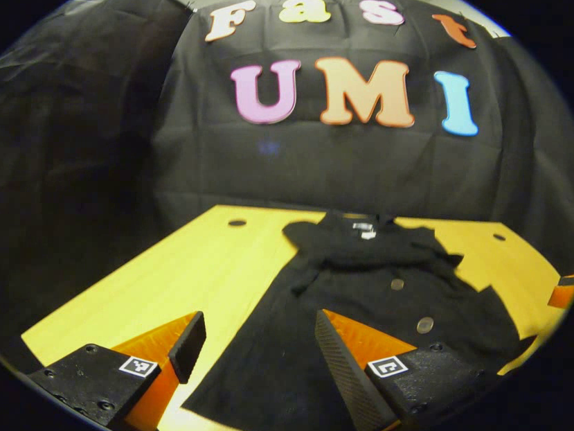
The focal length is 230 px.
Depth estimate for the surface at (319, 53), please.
62.5 centimeters, roughly.
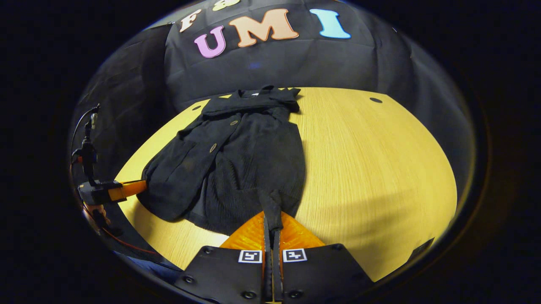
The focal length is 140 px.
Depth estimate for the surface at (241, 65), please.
60.8 centimeters, roughly.
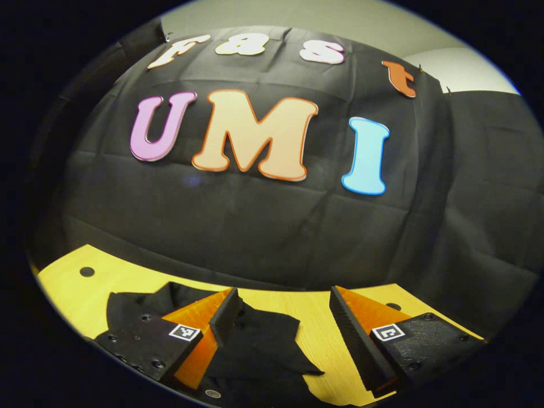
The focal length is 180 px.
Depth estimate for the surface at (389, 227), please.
50.9 centimeters, roughly.
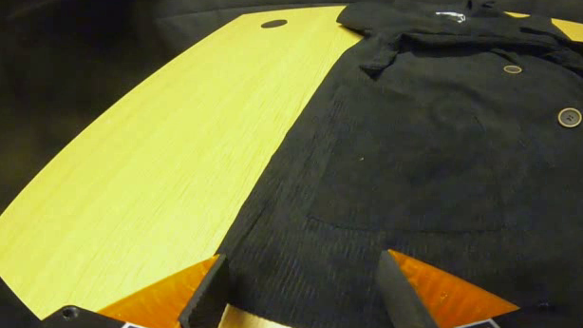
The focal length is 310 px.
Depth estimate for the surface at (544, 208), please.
13.8 centimeters, roughly.
